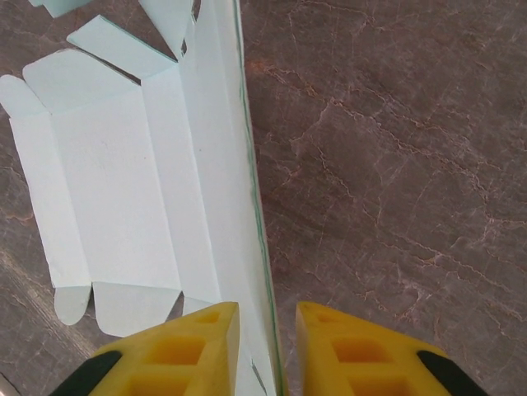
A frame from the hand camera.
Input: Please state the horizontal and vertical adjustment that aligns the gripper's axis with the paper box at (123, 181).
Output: 4.3 inches left; 1.0 inches down
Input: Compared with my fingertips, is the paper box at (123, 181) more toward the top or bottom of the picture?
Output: top
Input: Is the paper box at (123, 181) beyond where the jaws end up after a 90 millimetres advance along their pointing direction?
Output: yes
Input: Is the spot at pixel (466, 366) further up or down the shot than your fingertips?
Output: down
